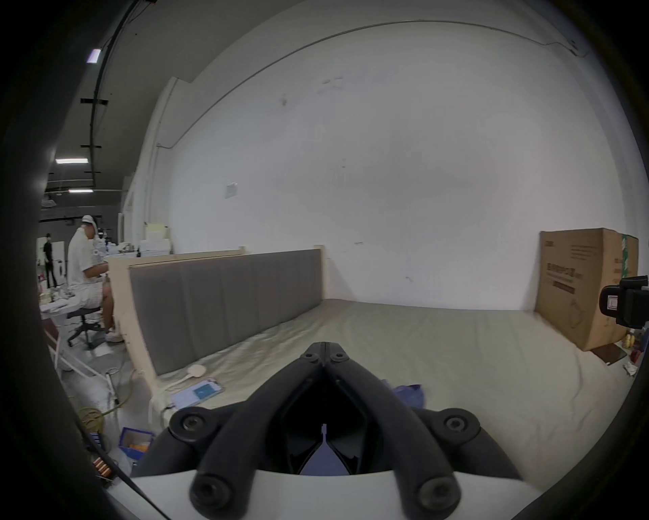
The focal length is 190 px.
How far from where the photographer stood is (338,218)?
1313 millimetres

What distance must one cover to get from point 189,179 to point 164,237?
1.220 metres

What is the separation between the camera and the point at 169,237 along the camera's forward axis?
107.49 inches

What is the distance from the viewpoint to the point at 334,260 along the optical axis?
1.356m

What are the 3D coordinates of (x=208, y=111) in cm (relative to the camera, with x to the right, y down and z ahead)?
(-187.5, -239.1, 208.1)

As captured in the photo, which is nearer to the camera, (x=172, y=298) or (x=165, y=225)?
(x=172, y=298)

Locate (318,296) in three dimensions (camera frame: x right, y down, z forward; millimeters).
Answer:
(-44, 245, 1284)

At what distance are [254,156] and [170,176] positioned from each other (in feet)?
8.616

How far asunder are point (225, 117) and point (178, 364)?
2.796 m

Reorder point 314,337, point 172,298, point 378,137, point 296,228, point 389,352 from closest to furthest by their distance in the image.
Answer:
point 172,298, point 389,352, point 314,337, point 378,137, point 296,228

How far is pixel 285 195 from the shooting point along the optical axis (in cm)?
150.4

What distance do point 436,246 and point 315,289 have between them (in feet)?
2.663

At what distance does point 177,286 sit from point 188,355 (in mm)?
241

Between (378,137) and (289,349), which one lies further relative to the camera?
(378,137)

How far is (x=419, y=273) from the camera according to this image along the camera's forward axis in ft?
3.591

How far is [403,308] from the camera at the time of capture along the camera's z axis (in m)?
1.090

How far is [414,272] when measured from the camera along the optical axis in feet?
3.640

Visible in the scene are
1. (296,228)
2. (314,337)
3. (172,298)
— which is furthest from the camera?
(296,228)

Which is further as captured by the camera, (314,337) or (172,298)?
(314,337)

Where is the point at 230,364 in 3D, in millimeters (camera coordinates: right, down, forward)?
(-320, 351, 540)

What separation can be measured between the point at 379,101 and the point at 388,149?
44.1 cm

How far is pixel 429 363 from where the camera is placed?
515mm

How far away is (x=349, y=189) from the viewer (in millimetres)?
1256
